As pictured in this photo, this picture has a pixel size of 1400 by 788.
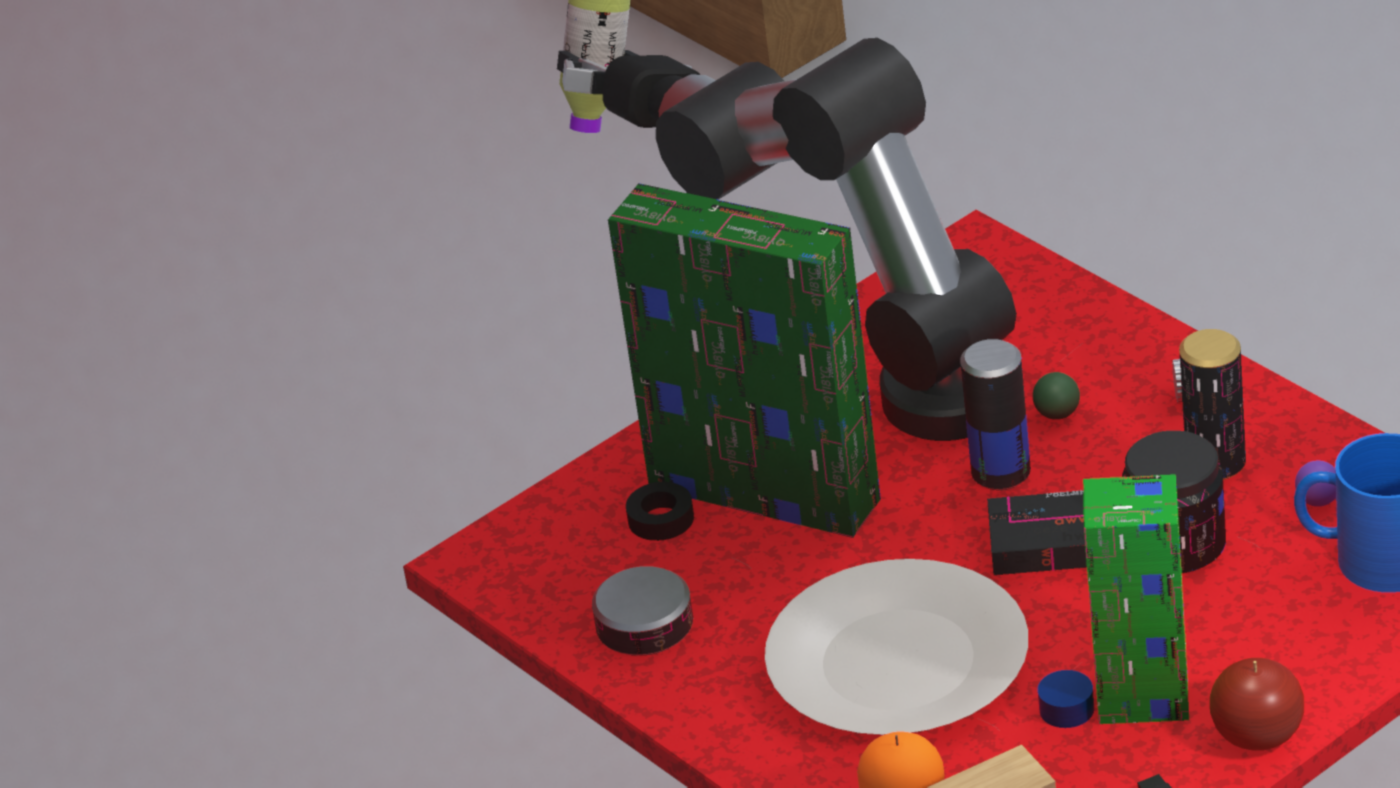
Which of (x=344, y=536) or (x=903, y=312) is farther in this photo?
(x=344, y=536)

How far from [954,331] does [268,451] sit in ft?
4.766

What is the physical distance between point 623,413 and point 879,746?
1610 millimetres

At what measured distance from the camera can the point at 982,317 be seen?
392.2 centimetres

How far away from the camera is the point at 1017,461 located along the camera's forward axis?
3884mm

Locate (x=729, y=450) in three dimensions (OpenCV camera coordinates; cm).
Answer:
(2.6, 5.0, 388.0)

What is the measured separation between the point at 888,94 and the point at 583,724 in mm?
1089

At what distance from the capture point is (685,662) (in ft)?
12.364

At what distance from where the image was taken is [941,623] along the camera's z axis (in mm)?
3765

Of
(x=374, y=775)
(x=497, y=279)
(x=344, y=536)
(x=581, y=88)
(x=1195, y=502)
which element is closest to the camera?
(x=1195, y=502)

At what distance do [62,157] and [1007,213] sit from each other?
1.244 meters

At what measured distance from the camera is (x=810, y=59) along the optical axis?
18.590ft

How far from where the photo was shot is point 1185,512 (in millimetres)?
3739

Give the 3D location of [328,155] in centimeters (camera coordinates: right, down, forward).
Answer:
(-47.4, -30.4, 562.8)

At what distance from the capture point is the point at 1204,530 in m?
3.759

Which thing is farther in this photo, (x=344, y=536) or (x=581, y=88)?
(x=344, y=536)

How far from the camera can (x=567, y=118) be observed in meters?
5.634
